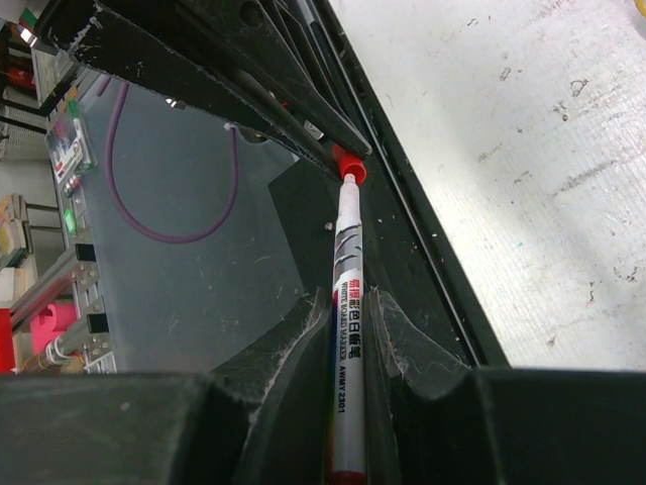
What's the distance from my viewpoint to the surface at x=104, y=26? Roughly is fine.
5 inches
Looking at this photo, is the surface at x=323, y=194 or the surface at x=0, y=132 farther from where the picture was taken?
the surface at x=0, y=132
What distance is the surface at x=44, y=265 from the camera at? Roughly is fine.
83 inches
Calculate the distance from the surface at x=0, y=132 to the surface at x=104, y=26. Roughly is fine.
107 inches
